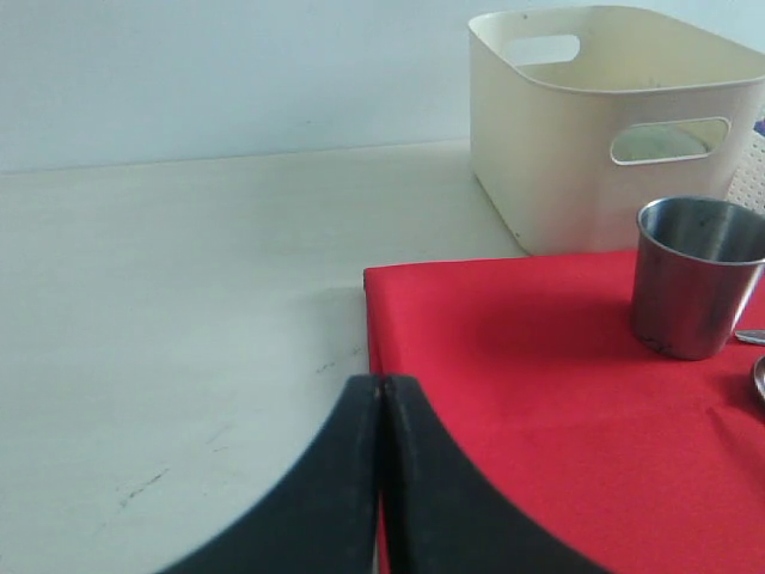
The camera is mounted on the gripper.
Compared with the fingertips, the cup at (x=699, y=266) sits off to the side by one hundred eighty millimetres right.
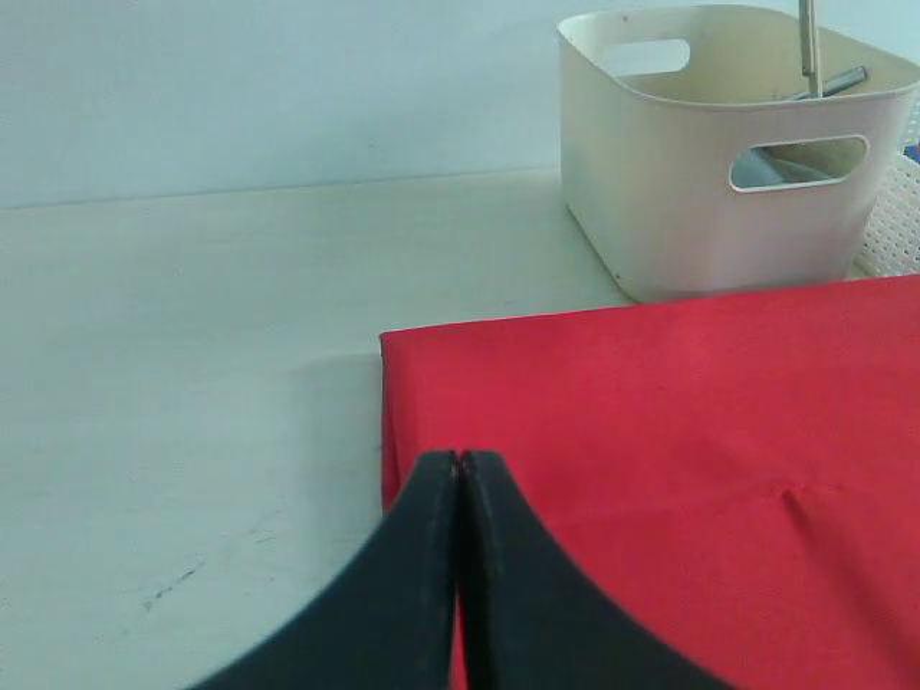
Compared with the fingertips, the basket at (x=653, y=143) sits off to the side by one hundred eleven millimetres right.
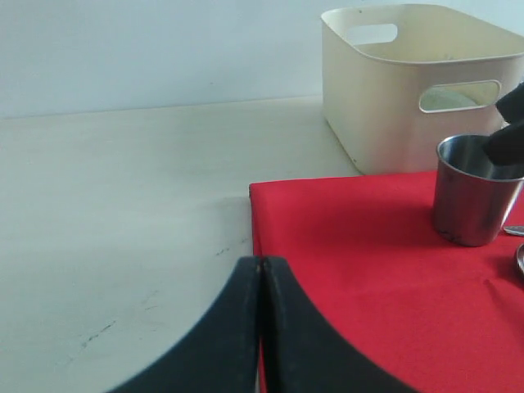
Compared with the fingertips, the cup at (x=477, y=191) sits off to the side by one hundred eighty-two millimetres right.
